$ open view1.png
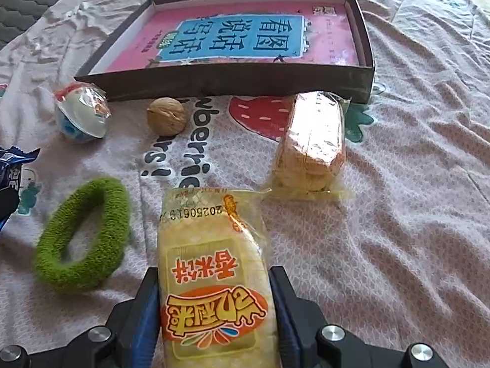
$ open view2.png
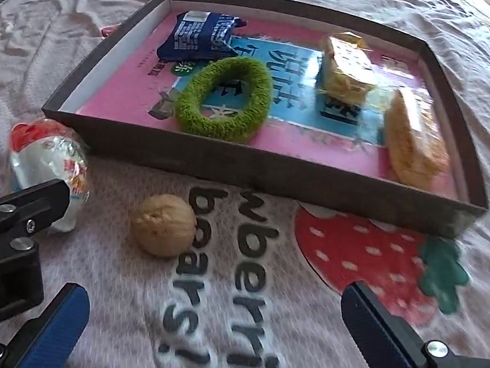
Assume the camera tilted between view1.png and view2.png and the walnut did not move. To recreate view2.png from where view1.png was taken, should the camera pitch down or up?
up
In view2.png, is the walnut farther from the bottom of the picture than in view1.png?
no
